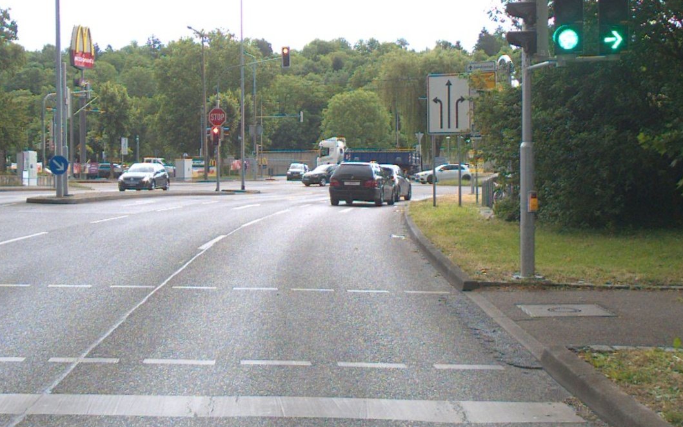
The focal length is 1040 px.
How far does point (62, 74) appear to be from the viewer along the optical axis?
3166 cm

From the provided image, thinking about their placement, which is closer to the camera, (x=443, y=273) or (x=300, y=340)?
(x=300, y=340)

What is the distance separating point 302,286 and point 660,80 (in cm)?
992

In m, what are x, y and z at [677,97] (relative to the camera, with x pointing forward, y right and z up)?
(21.24, 6.70, 2.22)

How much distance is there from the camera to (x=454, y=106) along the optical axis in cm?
2919

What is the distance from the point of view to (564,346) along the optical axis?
780 centimetres

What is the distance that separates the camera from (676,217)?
2138 cm

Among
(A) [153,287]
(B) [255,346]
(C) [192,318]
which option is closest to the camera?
(B) [255,346]

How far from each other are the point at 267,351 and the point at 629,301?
4453 mm

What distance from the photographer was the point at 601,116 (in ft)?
67.0

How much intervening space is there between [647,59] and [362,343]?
12409 millimetres

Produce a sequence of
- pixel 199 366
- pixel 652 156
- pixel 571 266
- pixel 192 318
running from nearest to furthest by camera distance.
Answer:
pixel 199 366 → pixel 192 318 → pixel 571 266 → pixel 652 156

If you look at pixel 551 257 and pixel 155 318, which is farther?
pixel 551 257

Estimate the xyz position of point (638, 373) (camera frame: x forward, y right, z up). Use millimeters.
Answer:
(6830, 1882, -966)

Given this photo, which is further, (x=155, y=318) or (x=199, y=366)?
(x=155, y=318)

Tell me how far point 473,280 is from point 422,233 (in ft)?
22.3

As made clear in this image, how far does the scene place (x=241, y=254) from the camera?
51.1ft

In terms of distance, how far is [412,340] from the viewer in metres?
8.85

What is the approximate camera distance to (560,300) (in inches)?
428

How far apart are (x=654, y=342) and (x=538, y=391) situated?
76.9 inches

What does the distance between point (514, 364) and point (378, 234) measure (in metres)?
13.0

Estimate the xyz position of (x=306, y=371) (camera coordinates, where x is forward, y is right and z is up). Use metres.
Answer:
(7.38, -0.25, -1.06)

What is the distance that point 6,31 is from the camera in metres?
56.3
